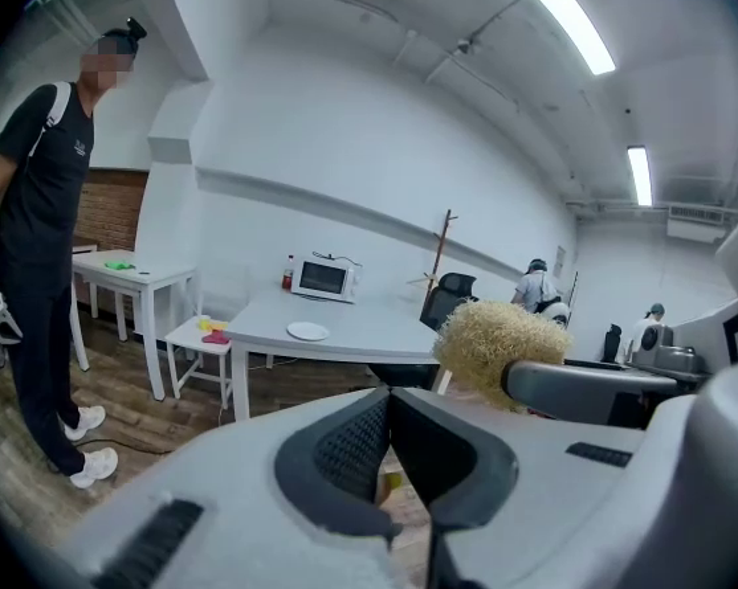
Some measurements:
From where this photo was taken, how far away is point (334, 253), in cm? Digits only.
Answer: 169.2
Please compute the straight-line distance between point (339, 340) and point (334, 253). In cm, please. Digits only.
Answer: 111.6
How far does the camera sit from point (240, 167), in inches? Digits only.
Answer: 47.8
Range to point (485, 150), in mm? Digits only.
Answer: 1754
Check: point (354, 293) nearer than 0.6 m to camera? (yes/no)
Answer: No.
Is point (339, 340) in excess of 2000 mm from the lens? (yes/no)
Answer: No.
